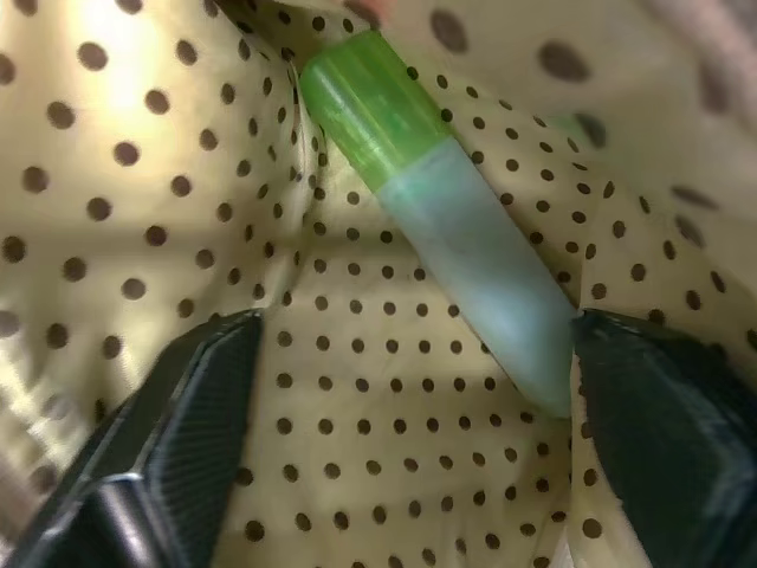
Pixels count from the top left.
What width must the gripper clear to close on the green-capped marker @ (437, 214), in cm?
2.3 cm
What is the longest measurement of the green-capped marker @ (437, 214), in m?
0.096 m
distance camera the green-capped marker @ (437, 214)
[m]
0.113 m
